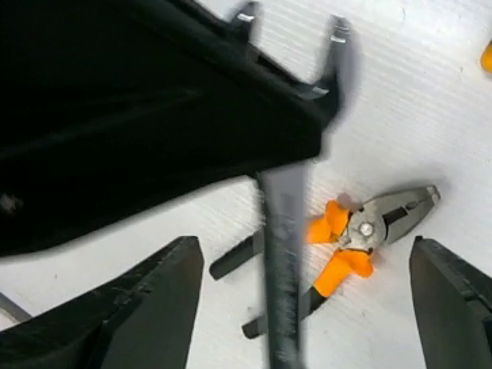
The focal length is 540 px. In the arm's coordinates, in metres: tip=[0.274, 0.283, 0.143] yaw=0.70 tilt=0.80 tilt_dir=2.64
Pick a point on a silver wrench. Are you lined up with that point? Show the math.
Silver wrench: pixel (285, 204)
Spot straight below the gripper: (398, 182)
Error right in the picture ≈ -0.006 m
Error up in the picture ≈ 0.012 m (measured parallel to the ground, though from here the point appears below the landing spot)
Picture right, in the arm's axes = (cos(yaw), sin(yaw)) = (cos(0.70), sin(0.70)) = (0.765, 0.644)
Picture up, in the arm's axes = (-sin(yaw), cos(yaw)) = (-0.644, 0.765)
Move = error right × picture right + error up × picture up = -0.006 × (0.765, 0.644) + 0.012 × (-0.644, 0.765) = (-0.012, 0.005) m
Target = tip + move = (0.274, 0.283) + (-0.012, 0.005) = (0.262, 0.288) m
Length of the move = √((-0.012)² + 0.005²) = 0.013 m
Lined up (within 0.02 m)? 0.013 < 0.02, so yes
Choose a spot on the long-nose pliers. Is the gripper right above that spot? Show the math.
Long-nose pliers: pixel (363, 229)
Spot straight below the gripper: (398, 182)
Error right in the picture ≈ -0.015 m
Error up in the picture ≈ -0.024 m
Picture right, in the arm's axes = (cos(yaw), sin(yaw)) = (cos(0.70), sin(0.70)) = (0.765, 0.644)
Picture up, in the arm's axes = (-sin(yaw), cos(yaw)) = (-0.644, 0.765)
Move = error right × picture right + error up × picture up = -0.015 × (0.765, 0.644) + (-0.024) × (-0.644, 0.765) = (0.004, -0.028) m
Target = tip + move = (0.274, 0.283) + (0.004, -0.028) = (0.278, 0.255) m
Length of the move = √(0.004² + (-0.028)²) = 0.028 m
Lined up (within 0.02 m)? 0.028 ≥ 0.02, so no
